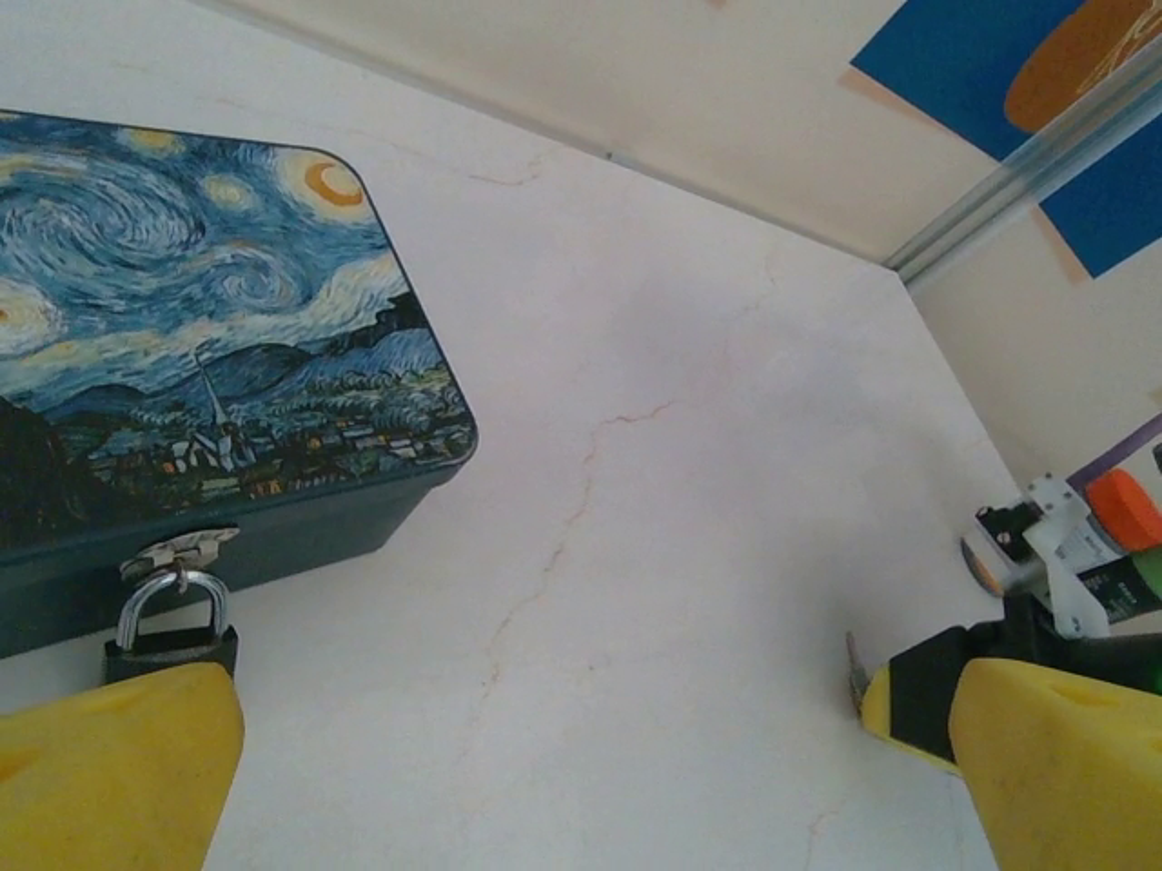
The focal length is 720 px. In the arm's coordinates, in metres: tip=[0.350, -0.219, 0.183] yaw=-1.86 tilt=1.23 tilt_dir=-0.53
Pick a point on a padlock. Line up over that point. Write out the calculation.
Padlock: at (135, 654)
Spot straight below the gripper: (271, 864)
Gap right in the image ~ -0.052 m
Gap up in the image ~ 0.040 m
Image right, in the arm's axes = (cos(yaw), sin(yaw)) = (cos(-1.86), sin(-1.86)) = (-0.285, -0.958)
Image up, in the arm's axes = (-sin(yaw), cos(yaw)) = (0.958, -0.285)
Move = gap right * image right + gap up * image up = -0.052 * (-0.285, -0.958) + 0.040 * (0.958, -0.285) = (0.053, 0.038) m
Goal = tip + move = (0.350, -0.219) + (0.053, 0.038) = (0.403, -0.181) m
Distance to move = sqrt(0.053**2 + 0.038**2) = 0.065 m
Already lined up (within 0.02 m)? 0.065 >= 0.02, so no
